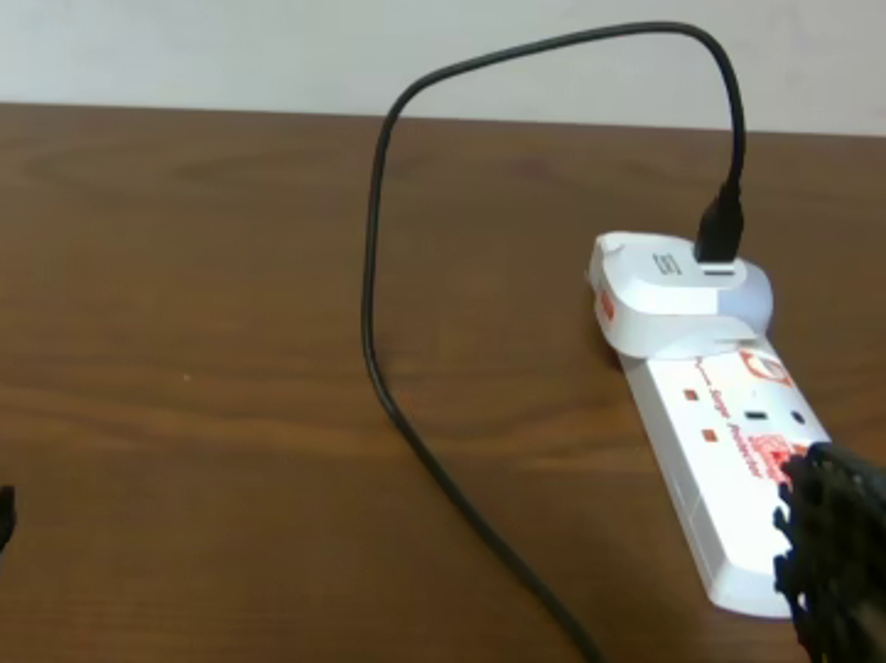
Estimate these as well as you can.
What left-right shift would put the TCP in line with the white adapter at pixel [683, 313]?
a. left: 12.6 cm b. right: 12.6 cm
b.
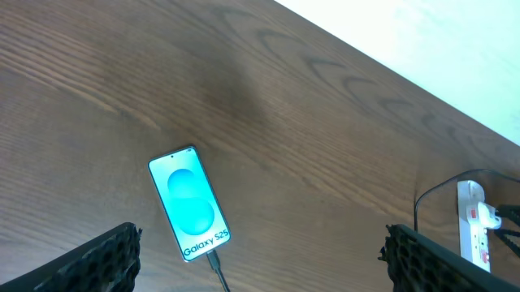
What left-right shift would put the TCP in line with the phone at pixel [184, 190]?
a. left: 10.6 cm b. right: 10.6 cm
a.
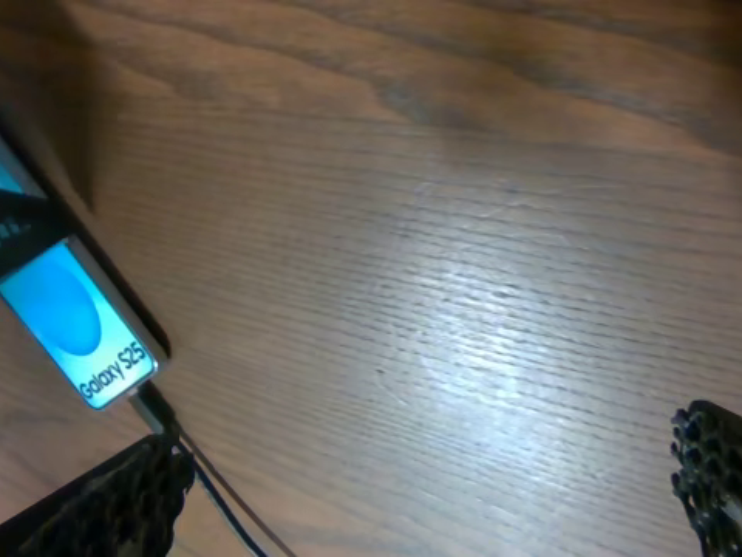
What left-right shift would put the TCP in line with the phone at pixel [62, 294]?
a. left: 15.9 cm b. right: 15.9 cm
a.
